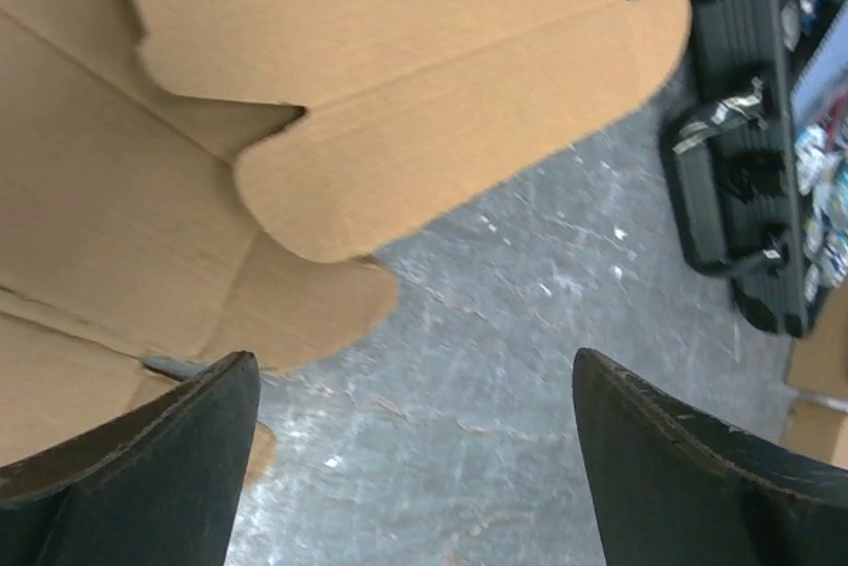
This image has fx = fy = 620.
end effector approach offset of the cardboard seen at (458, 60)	12.7 cm
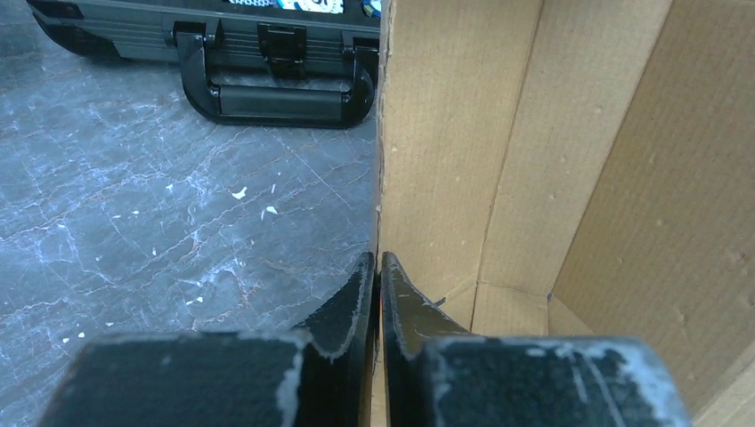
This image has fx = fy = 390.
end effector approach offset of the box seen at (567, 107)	10.0 cm
